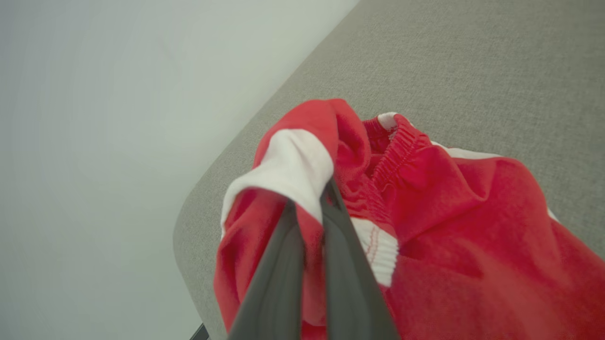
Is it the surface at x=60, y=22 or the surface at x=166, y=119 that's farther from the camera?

the surface at x=166, y=119

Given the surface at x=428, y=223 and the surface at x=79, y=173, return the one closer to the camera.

The surface at x=428, y=223 is closest.

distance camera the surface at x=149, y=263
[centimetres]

Looks like 45.2 centimetres.

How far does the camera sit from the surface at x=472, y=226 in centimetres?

Close to 13.5 centimetres.

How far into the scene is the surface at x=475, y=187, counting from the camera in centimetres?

Estimated at 13.9 centimetres.

